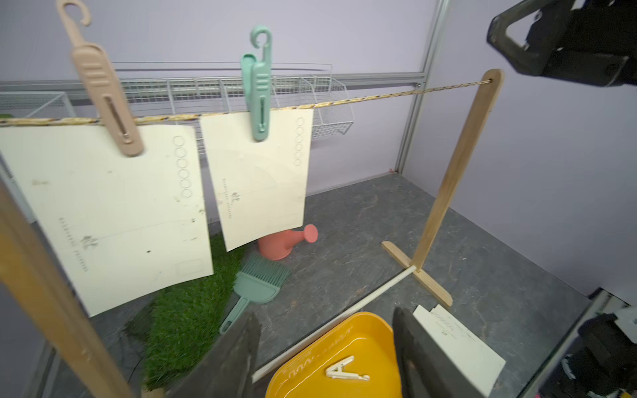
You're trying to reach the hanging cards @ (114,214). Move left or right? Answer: Left, judging by the image.
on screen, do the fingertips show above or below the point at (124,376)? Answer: In the picture, the fingertips are above the point at (124,376).
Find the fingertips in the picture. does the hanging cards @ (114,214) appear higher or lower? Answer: In the picture, the hanging cards @ (114,214) appears higher than the fingertips.
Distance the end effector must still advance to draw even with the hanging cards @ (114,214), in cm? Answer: Approx. 8.8 centimeters.
